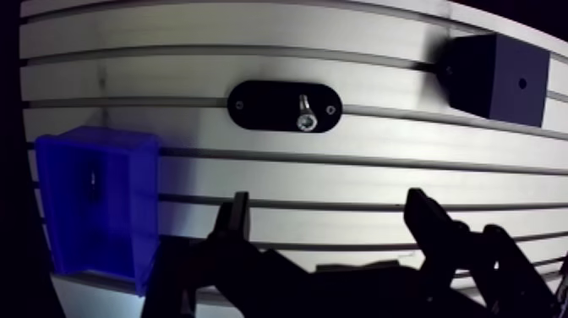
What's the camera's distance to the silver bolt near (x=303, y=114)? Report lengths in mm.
246 mm.
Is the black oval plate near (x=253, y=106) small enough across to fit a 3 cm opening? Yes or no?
No.
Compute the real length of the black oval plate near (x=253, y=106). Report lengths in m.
0.105 m.
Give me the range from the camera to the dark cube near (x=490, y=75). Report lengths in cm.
22.1 cm.
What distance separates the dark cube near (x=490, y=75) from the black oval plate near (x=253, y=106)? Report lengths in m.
0.213 m.
